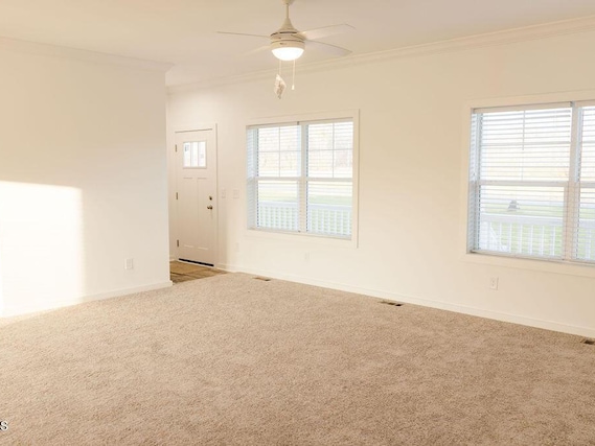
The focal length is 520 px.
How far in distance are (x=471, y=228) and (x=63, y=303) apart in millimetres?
4022

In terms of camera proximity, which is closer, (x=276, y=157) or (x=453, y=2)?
(x=453, y=2)

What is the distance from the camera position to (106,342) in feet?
13.5

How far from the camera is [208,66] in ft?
19.4

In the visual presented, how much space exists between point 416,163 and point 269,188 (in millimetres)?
2097

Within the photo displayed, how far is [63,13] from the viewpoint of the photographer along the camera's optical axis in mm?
3955

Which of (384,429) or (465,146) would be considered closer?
(384,429)

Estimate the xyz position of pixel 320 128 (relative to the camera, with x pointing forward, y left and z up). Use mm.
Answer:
(5961, -264, 1077)

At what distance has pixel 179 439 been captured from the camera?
8.59 ft

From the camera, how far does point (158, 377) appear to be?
340 centimetres

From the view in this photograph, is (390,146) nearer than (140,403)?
No

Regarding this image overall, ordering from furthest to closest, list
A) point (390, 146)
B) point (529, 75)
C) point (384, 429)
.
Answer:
point (390, 146)
point (529, 75)
point (384, 429)

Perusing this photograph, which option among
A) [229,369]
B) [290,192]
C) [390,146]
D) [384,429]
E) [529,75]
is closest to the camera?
[384,429]

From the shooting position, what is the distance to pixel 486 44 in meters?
4.58

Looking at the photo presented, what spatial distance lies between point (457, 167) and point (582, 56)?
134cm

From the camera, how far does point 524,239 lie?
181 inches

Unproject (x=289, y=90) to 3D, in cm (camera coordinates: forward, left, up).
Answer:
(610, 10, 155)

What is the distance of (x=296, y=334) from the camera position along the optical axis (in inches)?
168

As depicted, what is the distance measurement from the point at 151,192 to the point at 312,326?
251 cm

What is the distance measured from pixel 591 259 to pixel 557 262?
25 cm

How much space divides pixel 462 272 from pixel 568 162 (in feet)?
4.38

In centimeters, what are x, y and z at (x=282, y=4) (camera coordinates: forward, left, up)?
(371, 10, 155)

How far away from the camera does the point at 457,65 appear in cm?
480
